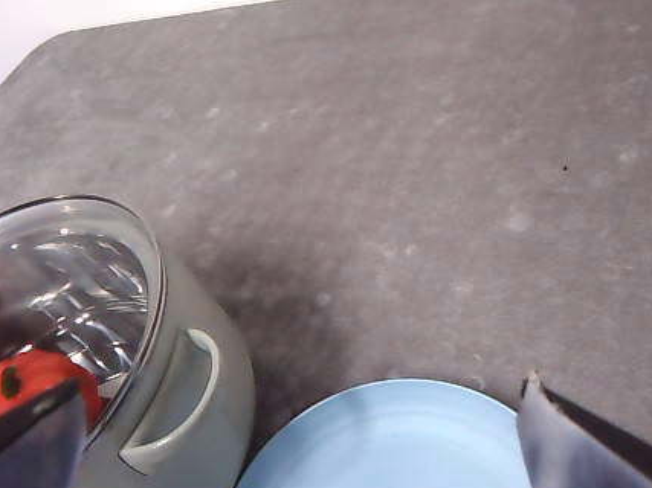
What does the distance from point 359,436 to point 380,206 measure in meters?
0.198

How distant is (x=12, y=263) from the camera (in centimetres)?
45.9

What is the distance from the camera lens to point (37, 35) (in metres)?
1.038

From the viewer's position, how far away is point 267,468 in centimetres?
40.3

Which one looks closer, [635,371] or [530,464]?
[530,464]

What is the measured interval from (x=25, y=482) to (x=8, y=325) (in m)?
0.408

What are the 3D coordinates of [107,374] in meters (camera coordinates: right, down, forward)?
(-0.158, 0.095, 0.492)

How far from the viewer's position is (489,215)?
49.7 cm

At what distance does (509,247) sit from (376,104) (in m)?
0.220

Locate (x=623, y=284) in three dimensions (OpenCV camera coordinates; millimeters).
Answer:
(179, 25, 423)

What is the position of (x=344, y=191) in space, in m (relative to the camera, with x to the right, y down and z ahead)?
(0.015, -0.043, 0.569)

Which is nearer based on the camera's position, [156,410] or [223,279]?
[156,410]

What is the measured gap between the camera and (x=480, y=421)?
1.251ft

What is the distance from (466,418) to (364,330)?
106 millimetres

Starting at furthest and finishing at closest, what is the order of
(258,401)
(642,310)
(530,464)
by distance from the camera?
(258,401) > (642,310) > (530,464)

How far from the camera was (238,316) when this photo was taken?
0.517 m

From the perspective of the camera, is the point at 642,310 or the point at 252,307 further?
the point at 252,307

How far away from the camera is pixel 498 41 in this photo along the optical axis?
24.65 inches

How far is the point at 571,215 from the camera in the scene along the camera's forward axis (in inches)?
18.52

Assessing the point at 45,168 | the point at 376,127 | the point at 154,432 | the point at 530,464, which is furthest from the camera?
the point at 45,168

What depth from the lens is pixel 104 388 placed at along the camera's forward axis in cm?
49.4

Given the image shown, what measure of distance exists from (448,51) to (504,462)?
1.325ft

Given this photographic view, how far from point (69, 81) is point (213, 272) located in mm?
485
